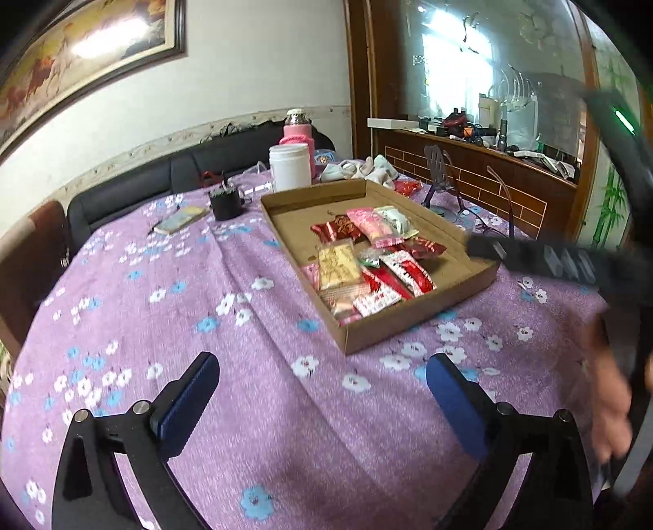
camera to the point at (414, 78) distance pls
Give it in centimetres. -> The point at (414, 78) sits about 109.8cm away.
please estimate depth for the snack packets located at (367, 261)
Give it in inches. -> 10.2in, roughly.
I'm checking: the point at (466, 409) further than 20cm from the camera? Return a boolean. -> false
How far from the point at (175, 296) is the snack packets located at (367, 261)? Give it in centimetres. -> That's roughly 23.1cm.
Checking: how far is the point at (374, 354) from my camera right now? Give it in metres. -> 0.197m from the camera.
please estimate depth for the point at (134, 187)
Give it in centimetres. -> The camera is 109.8cm from the point at (134, 187).
